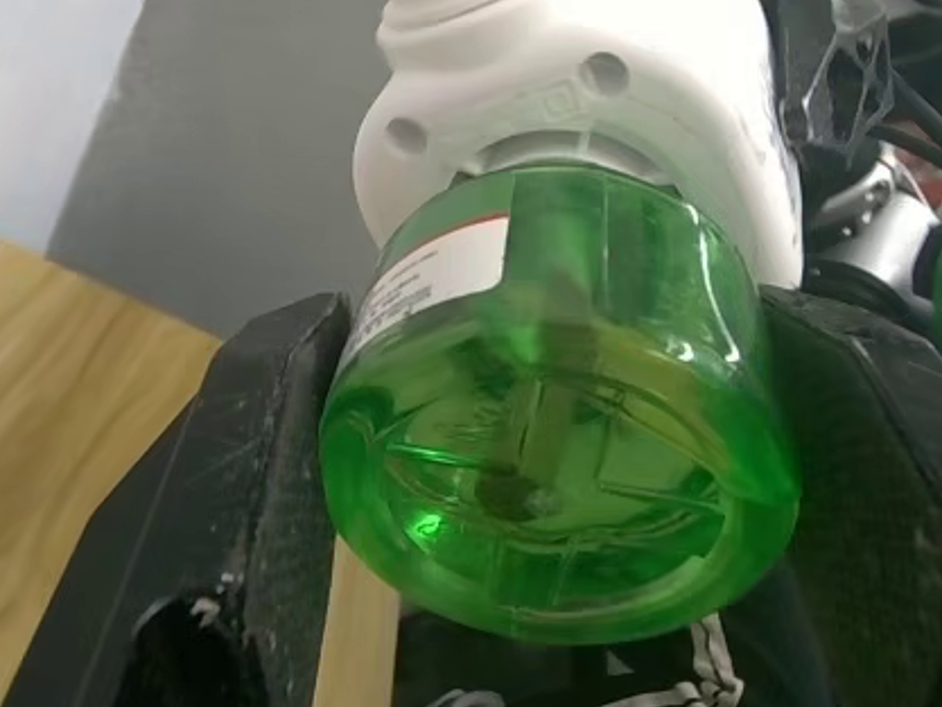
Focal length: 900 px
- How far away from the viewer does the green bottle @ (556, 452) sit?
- 8.1 centimetres
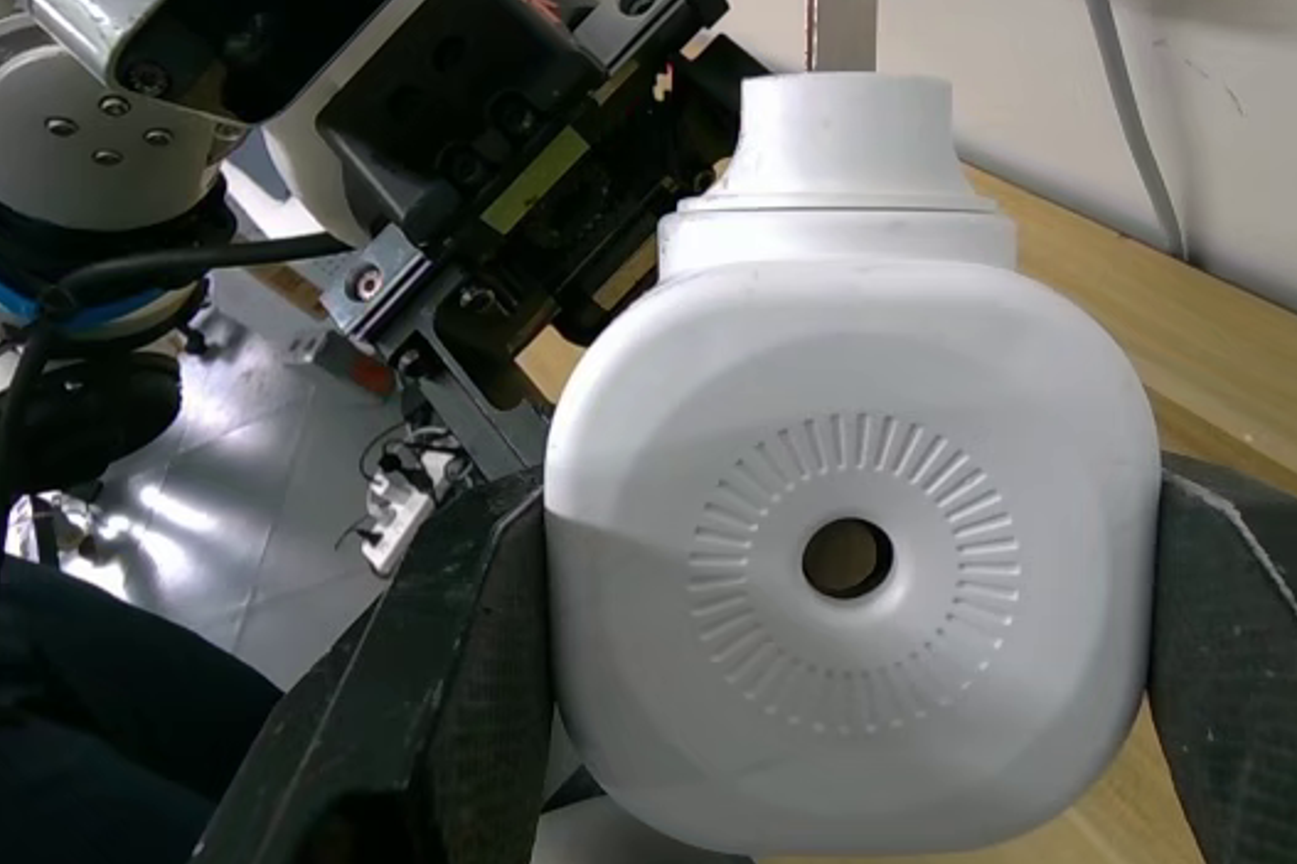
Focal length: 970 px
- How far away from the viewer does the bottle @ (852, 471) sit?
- 8.6 centimetres
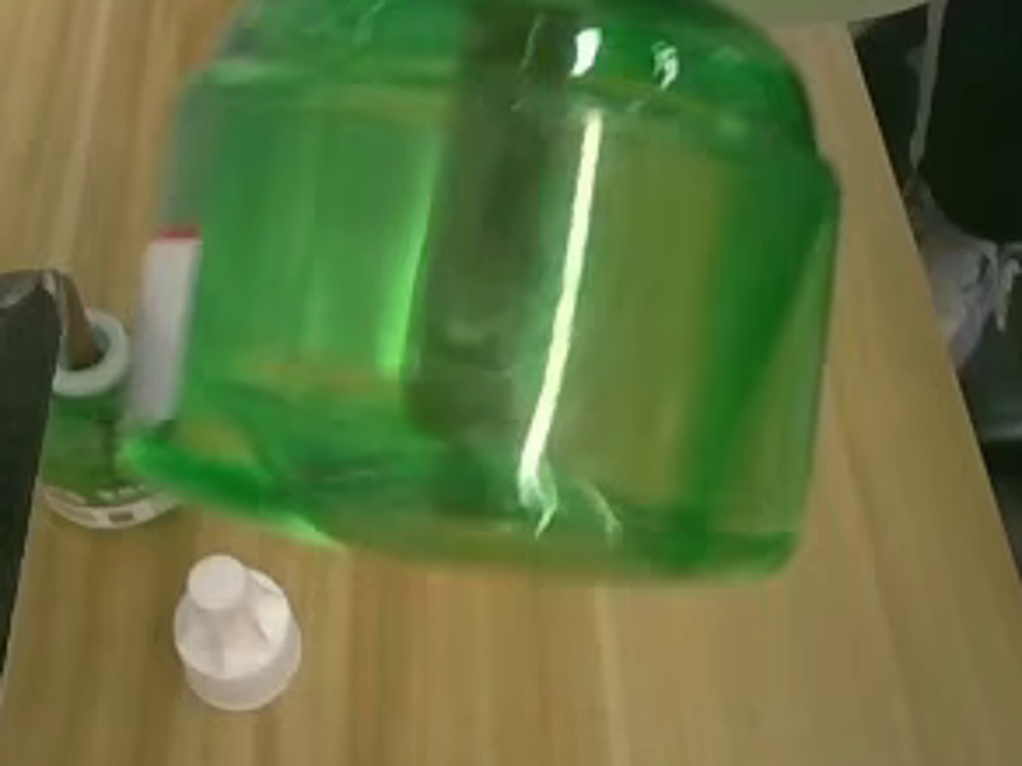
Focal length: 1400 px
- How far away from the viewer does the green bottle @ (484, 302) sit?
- 8.4 centimetres
